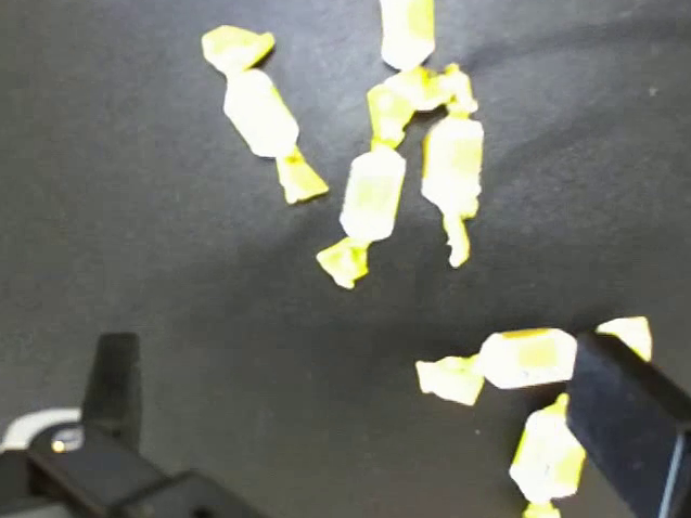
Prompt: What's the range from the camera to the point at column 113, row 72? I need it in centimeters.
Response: Estimated at 24.8 cm.

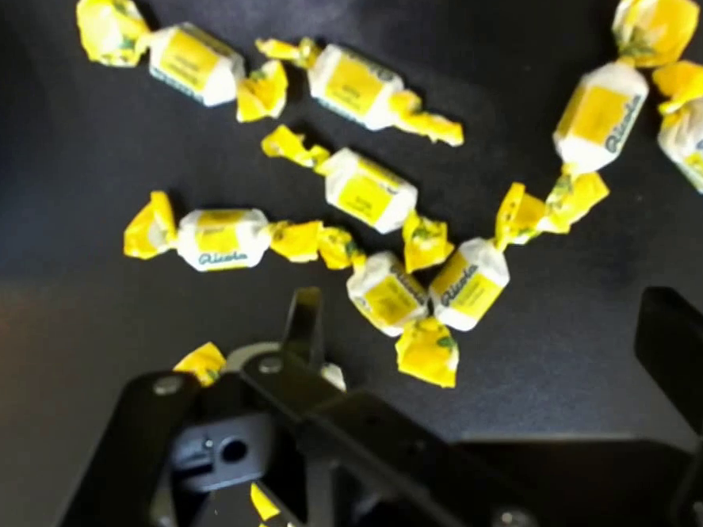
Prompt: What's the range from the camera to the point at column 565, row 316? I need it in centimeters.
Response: Estimated at 17.5 cm.

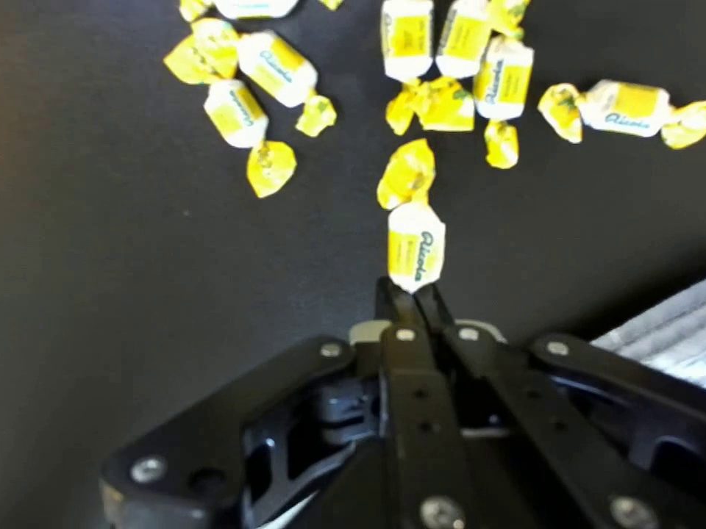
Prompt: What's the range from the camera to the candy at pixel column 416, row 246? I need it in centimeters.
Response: Estimated at 15.1 cm.

